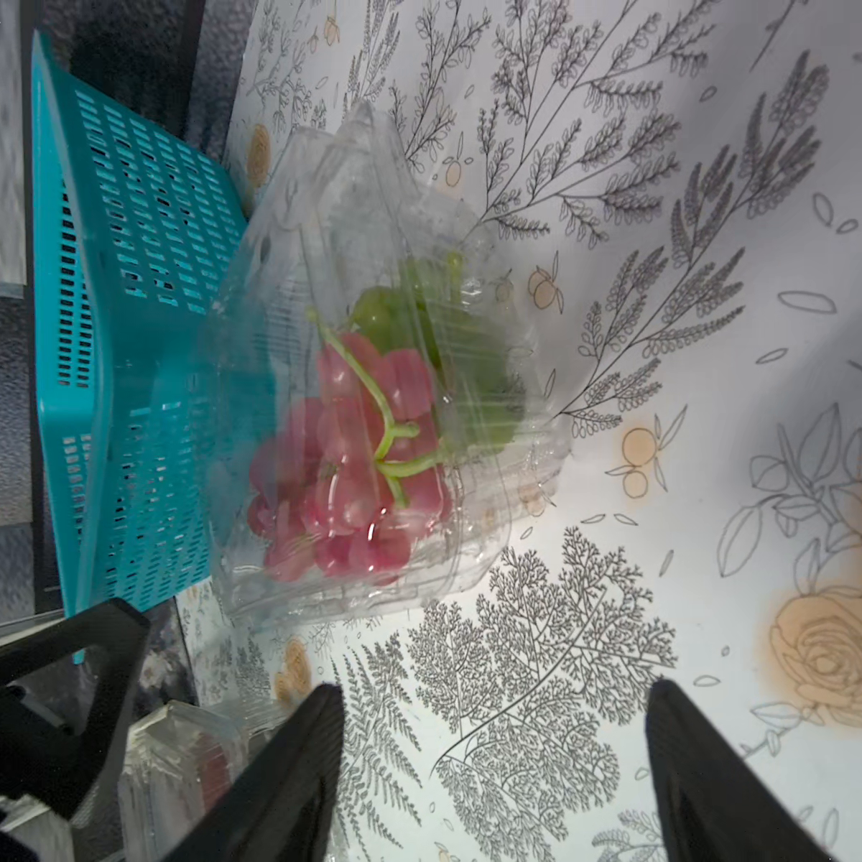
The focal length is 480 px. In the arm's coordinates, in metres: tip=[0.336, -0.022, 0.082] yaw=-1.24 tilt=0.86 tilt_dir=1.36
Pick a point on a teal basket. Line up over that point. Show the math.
Teal basket: at (139, 223)
Going straight down, the gripper lands at: (660, 604)
Gap right in the picture ≈ -0.245 m
Gap up in the picture ≈ 0.141 m
Picture right, in the arm's axes = (cos(yaw), sin(yaw)) = (cos(-1.24), sin(-1.24)) = (0.325, -0.946)
Picture up, in the arm's axes = (-sin(yaw), cos(yaw)) = (0.946, 0.325)
Move = gap right × picture right + gap up × picture up = -0.245 × (0.325, -0.946) + 0.141 × (0.946, 0.325) = (0.054, 0.278) m
Goal = tip + move = (0.336, -0.022) + (0.054, 0.278) = (0.390, 0.256) m
Length of the move = √(0.054² + 0.278²) = 0.283 m
Lined up before the move (within 0.02 m)? 0.283 ≥ 0.02, so no
